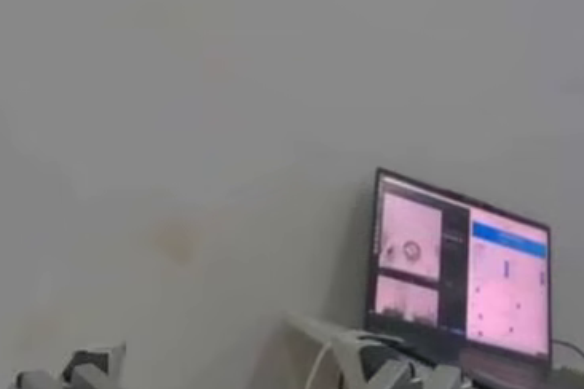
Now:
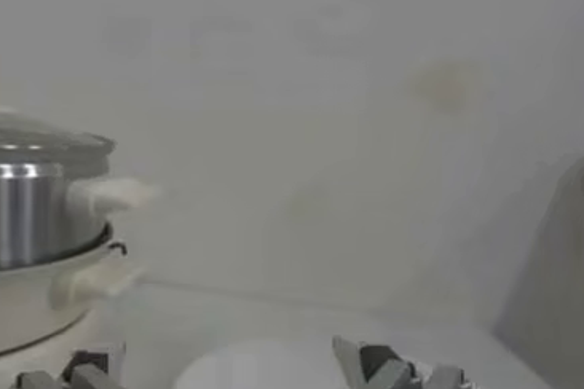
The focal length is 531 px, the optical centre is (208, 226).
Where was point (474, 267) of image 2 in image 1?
out of view
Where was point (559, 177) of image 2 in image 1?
[266, 330]
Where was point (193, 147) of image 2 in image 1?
out of view
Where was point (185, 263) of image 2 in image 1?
out of view
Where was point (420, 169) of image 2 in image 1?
[148, 311]
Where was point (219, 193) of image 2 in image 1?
out of view
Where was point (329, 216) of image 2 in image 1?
[55, 348]
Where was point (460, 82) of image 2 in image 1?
[189, 236]
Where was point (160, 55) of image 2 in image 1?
out of view
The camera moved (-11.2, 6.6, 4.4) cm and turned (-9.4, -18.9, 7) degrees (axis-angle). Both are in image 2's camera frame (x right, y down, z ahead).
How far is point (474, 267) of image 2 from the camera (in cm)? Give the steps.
Same point in image 1: out of view, so can't triangulate
Estimated depth ≈ 72.9 cm
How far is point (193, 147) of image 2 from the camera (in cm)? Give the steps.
Same point in image 1: out of view, so can't triangulate
Estimated depth ≈ 71.6 cm
